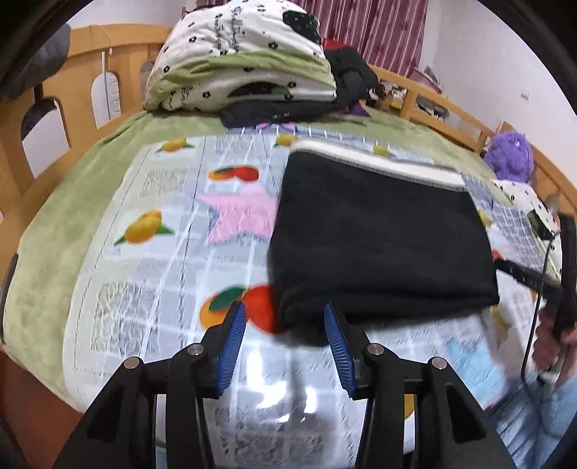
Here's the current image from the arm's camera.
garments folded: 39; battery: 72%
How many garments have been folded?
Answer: 39 garments have been folded.
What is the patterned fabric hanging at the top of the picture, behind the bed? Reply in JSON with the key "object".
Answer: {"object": "curtain"}
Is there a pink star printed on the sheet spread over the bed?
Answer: Yes, a pink star is printed on the sheet.
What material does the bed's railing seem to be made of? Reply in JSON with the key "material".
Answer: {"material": "wood"}
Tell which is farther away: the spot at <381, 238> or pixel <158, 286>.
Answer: Ranking the spot at <381, 238> and pixel <158, 286> by depth, the farther comes out as the spot at <381, 238>.
